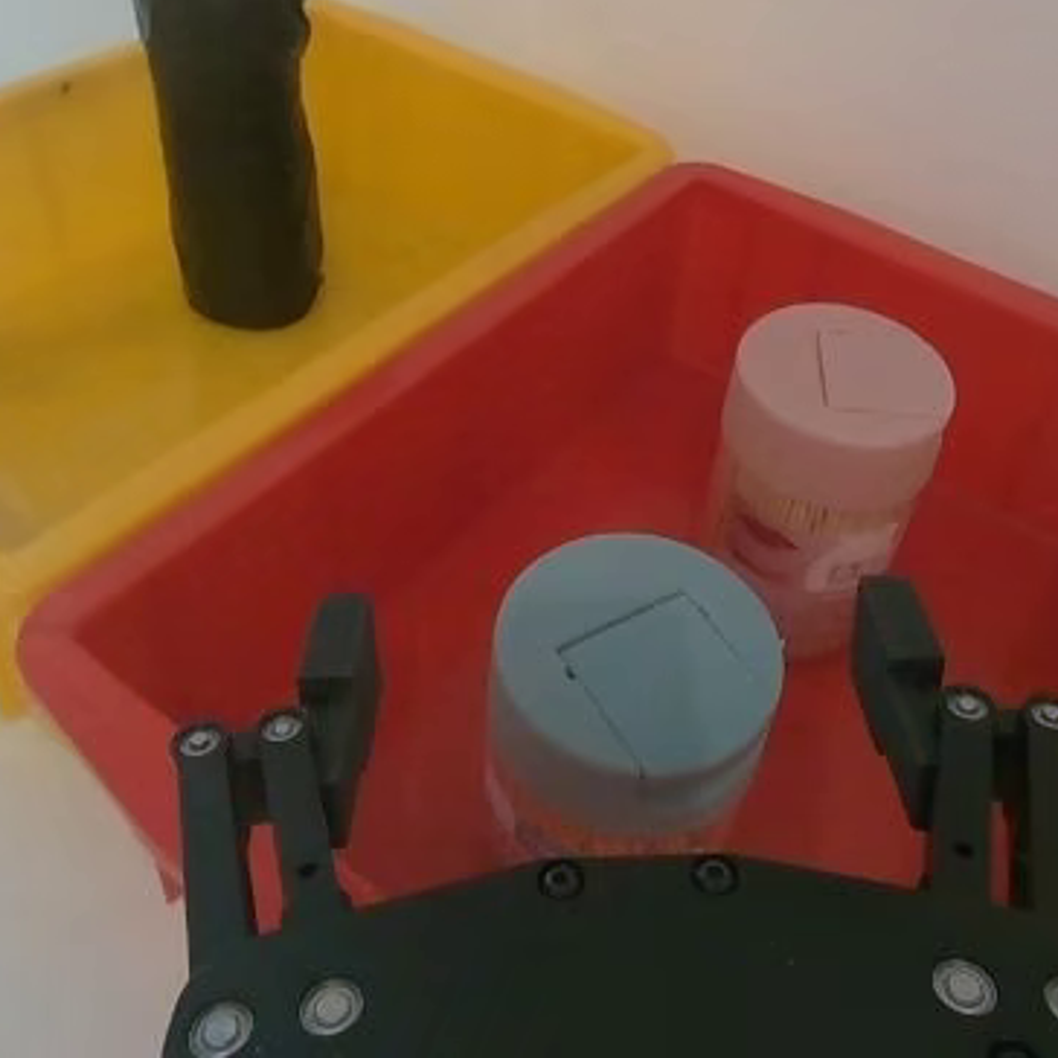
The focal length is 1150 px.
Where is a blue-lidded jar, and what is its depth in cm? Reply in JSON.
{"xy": [632, 667], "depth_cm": 18.8}
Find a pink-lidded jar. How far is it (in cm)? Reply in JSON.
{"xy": [829, 434], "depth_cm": 24.0}
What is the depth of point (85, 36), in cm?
53.2
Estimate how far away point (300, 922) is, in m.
0.12
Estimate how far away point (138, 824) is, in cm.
18.1
